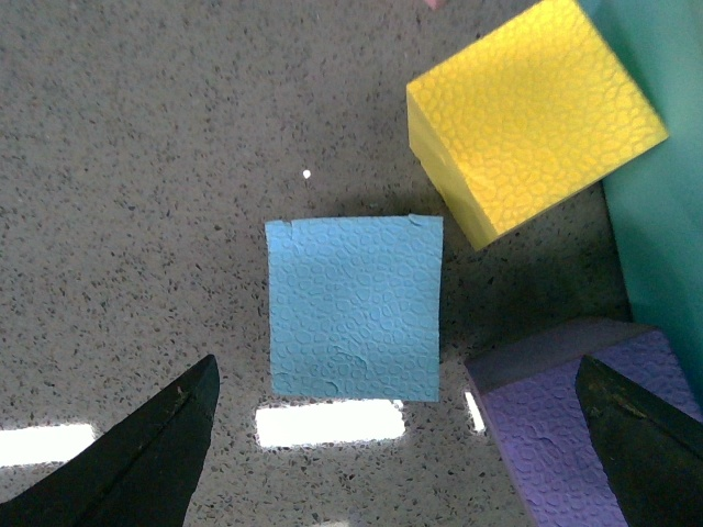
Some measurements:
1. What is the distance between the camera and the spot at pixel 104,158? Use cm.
The distance between the lens and the spot at pixel 104,158 is 22.1 centimetres.
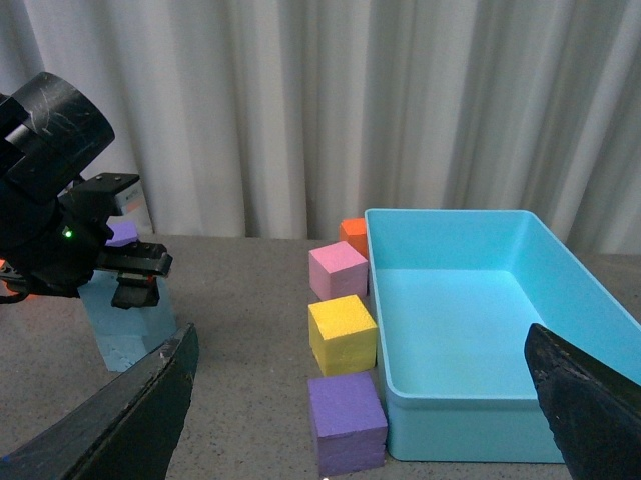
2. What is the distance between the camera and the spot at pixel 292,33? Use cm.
The distance between the lens and the spot at pixel 292,33 is 55.3 centimetres.
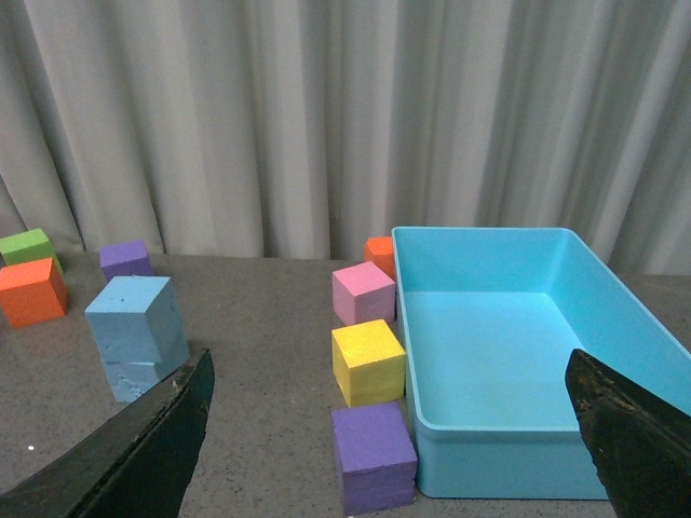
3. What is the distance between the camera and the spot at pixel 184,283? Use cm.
The distance between the lens and the spot at pixel 184,283 is 64.5 centimetres.
